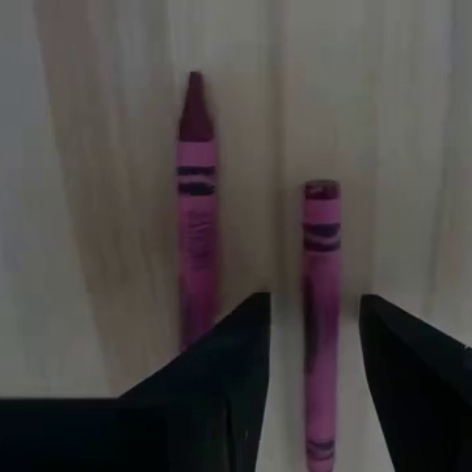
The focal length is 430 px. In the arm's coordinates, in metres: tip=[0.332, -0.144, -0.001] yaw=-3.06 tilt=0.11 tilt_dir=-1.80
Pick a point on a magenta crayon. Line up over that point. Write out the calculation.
Magenta crayon: pixel (321, 194)
Where the gripper would land: (318, 310)
Error right in the image ≈ -0.001 m
Error up in the image ≈ 0.030 m
Image right, in the arm's axes = (cos(yaw), sin(yaw)) = (cos(-3.06), sin(-3.06)) = (-0.997, -0.082)
Image up, in the arm's axes = (-sin(yaw), cos(yaw)) = (0.082, -0.997)
Move = error right * image right + error up * image up = -0.001 * (-0.997, -0.082) + 0.030 * (0.082, -0.997) = (0.003, -0.030) m
Target = tip + move = (0.332, -0.144) + (0.003, -0.030) = (0.335, -0.174) m
Length of the move = sqrt(0.003^2 + (-0.030)^2) = 0.030 m
Lined up before the move (within 0.02 m)? 0.030 >= 0.02, so no
